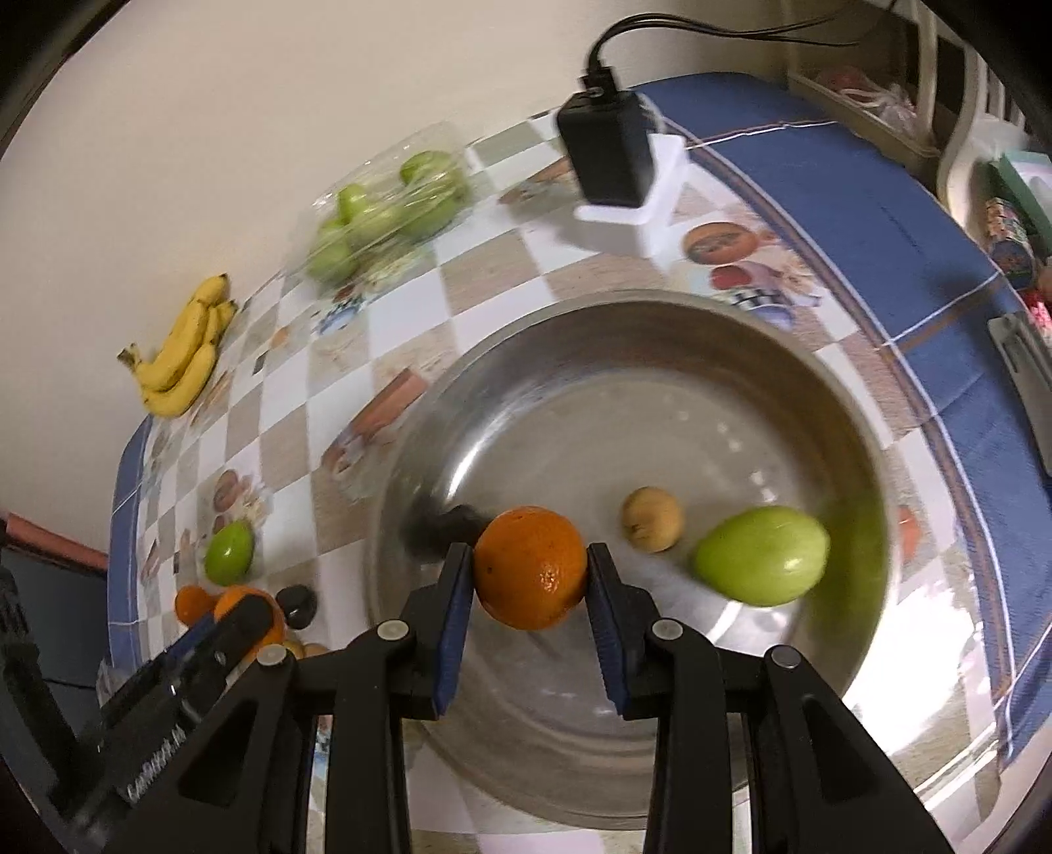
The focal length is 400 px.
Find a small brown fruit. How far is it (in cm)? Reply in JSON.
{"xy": [651, 517], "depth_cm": 14.6}
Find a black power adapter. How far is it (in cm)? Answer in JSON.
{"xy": [609, 155], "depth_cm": 16.2}
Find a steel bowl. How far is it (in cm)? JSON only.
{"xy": [658, 316], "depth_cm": 17.1}
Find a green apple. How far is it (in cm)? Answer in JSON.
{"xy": [761, 556], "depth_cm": 11.8}
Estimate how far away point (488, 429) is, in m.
0.204
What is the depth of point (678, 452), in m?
0.173
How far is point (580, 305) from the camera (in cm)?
17.9
